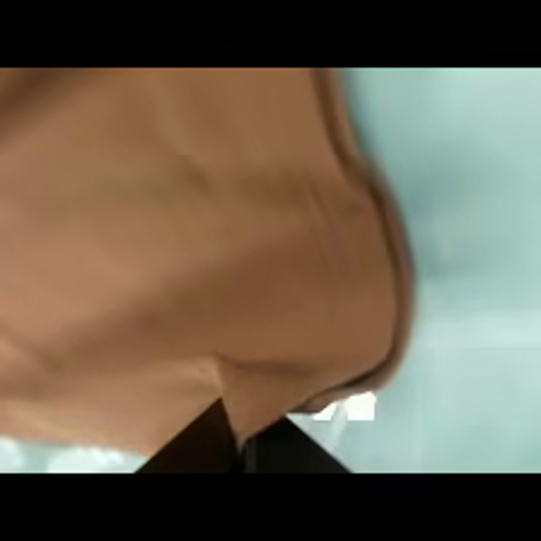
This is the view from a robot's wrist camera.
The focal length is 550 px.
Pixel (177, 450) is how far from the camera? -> Around 14.0 centimetres.
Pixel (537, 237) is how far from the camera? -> Around 14.1 centimetres.
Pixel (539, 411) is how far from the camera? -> Around 16.7 centimetres.
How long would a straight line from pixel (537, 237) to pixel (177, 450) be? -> Around 10.6 centimetres.
